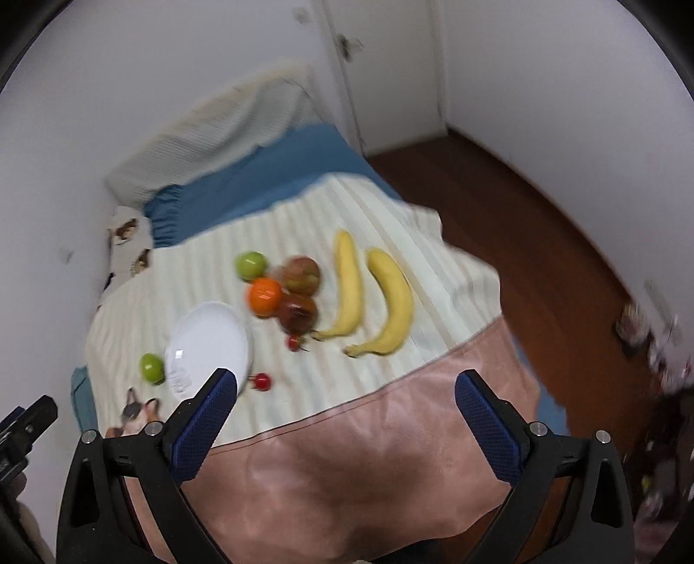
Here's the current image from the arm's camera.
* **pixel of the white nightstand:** Not in the image
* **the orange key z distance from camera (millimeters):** No orange key visible
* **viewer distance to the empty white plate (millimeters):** 402
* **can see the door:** Yes
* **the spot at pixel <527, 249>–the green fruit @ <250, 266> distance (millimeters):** 1360
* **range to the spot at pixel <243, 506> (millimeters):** 260
